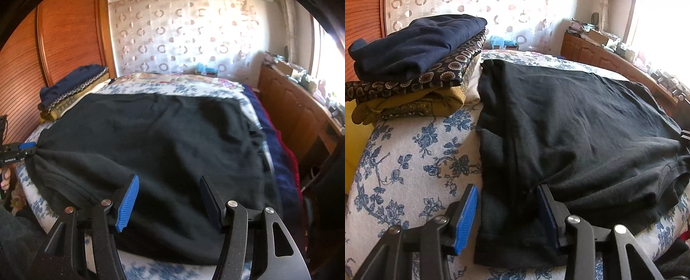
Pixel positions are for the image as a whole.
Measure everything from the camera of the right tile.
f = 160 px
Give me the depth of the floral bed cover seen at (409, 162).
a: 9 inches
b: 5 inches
b
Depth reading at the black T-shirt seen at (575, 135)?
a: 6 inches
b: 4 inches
a
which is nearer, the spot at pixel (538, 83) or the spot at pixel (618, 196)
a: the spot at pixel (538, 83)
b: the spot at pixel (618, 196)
b
